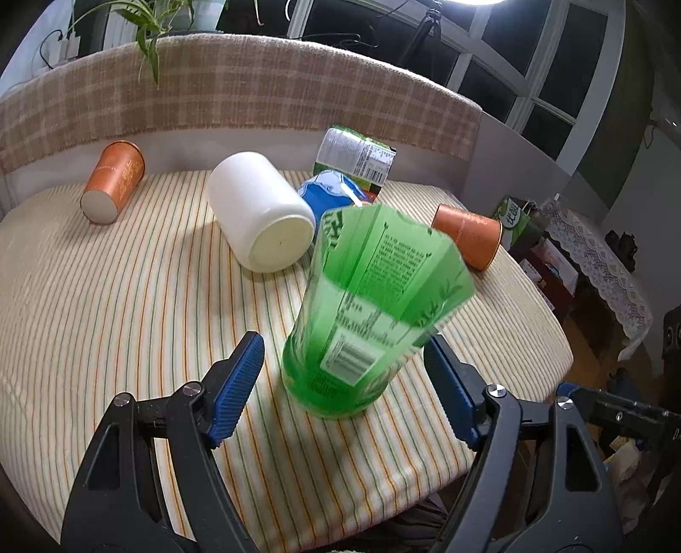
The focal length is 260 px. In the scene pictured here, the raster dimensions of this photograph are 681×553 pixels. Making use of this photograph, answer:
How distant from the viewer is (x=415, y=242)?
0.11m

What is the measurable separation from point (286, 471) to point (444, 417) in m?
0.12

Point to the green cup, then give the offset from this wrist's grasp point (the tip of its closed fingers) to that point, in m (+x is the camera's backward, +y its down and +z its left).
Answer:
(362, 335), offset (0.050, -0.014, -0.007)

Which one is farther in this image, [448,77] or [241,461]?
[448,77]

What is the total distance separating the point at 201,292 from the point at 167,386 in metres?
0.08

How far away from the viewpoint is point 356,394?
115 millimetres

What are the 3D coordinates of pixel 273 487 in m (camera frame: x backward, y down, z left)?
(-0.109, 0.126, 0.039)

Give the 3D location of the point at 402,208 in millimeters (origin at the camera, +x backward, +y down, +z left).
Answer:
(-381, -92, -94)

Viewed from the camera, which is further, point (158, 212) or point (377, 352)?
point (158, 212)

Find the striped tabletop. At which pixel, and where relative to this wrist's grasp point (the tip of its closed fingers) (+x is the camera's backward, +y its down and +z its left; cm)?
[127, 306], offset (-2.5, -0.5, 16.8)

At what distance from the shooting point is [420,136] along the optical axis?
42.7cm

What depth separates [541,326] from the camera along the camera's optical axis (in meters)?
0.28

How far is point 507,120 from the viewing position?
148.3cm

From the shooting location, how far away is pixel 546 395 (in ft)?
0.66

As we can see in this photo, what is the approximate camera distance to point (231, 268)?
0.21 meters

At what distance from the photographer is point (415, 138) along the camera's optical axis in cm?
42.7

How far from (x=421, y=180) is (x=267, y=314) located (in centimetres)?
45.2

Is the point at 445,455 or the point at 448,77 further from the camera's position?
the point at 448,77

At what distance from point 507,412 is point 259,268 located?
19.1 centimetres
